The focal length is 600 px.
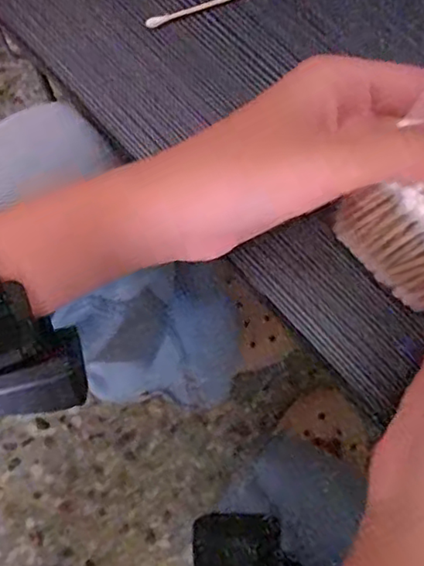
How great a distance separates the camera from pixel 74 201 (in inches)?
8.61

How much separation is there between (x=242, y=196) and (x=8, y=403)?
146 mm

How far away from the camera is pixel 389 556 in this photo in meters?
0.201

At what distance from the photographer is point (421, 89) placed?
20.7 centimetres

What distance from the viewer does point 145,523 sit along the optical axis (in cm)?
70.9

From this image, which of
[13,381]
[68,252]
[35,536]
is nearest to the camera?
[68,252]

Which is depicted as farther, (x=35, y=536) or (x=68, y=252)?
(x=35, y=536)

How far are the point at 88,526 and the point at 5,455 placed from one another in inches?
4.76

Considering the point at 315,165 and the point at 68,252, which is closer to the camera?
the point at 315,165

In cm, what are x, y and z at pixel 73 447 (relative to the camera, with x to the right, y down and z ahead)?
(-16.0, 18.6, 72.0)

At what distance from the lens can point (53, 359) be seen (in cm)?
26.6

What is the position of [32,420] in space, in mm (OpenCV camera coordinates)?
(-212, 159, 727)

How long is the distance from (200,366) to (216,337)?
71 mm

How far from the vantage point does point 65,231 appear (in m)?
0.220

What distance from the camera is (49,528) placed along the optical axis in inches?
27.58

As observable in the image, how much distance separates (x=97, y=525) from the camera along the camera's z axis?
2.316ft

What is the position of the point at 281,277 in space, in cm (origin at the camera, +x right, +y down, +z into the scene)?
(3.3, -0.4, 29.3)

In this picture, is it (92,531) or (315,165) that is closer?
(315,165)

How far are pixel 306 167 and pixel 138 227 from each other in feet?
0.207

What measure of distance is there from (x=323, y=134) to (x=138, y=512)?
604mm

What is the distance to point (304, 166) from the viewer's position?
19.9 cm

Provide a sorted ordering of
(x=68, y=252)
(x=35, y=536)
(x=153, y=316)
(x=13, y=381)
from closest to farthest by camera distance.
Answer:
(x=68, y=252) → (x=13, y=381) → (x=153, y=316) → (x=35, y=536)

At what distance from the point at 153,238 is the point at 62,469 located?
56.3 centimetres
